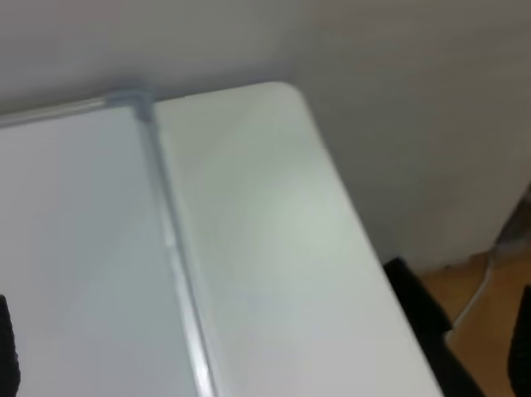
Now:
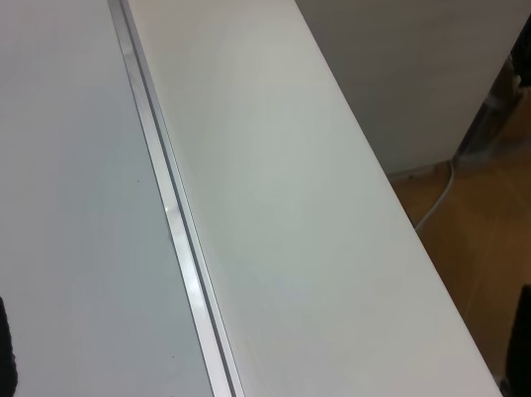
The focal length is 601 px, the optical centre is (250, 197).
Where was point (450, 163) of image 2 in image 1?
[488, 253]
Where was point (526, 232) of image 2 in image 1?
out of view
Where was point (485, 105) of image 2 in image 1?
[523, 200]
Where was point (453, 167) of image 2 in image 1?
[491, 257]
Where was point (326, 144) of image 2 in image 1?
[371, 341]
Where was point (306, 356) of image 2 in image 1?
out of view
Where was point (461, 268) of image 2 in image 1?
[504, 367]
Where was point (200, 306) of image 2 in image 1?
out of view
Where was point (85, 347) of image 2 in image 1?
out of view
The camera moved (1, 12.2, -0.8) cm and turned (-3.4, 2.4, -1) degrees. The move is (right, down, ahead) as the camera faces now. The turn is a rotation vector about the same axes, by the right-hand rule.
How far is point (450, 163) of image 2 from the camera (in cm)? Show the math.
In image 1: (488, 253)
Lens distortion: small
With the camera's turn undone = (488, 253) rotated by (3.4, -2.4, 1) degrees = (458, 220)
Disparity in y = 220 - 163 = 57 px
Pixels from centre = 220 - 197 = 23 px
Depth = (focal length * move down - pixels from centre * move ahead) / disparity = (601 * 12.2 - 23 * (-0.8)) / 57 = (7332.2 - (-18.4)) / 57 = 7350.6 / 57 = 129.0 cm
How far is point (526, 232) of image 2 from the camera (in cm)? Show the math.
In image 1: out of view, so can't triangulate
Depth: about 126.8 cm
